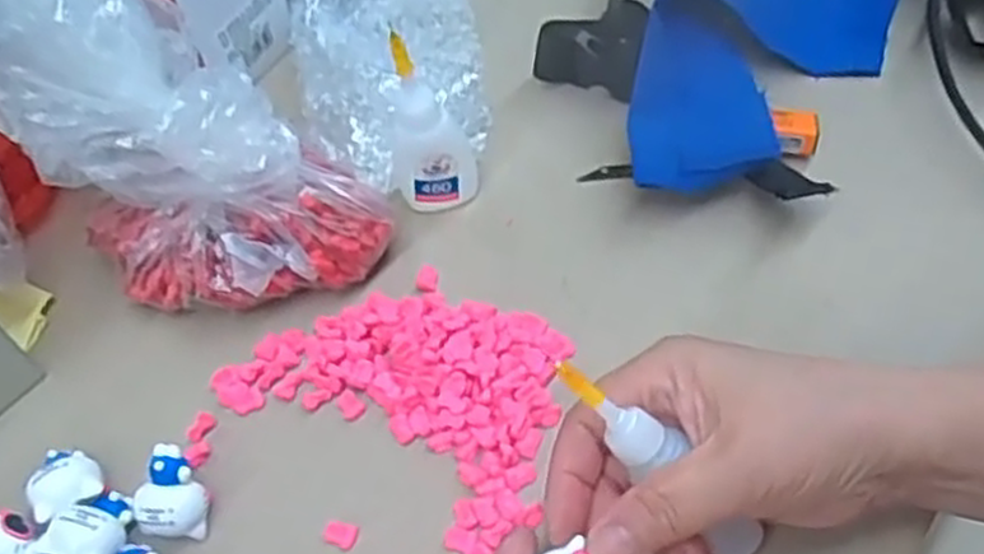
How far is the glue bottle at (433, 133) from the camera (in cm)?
39.1
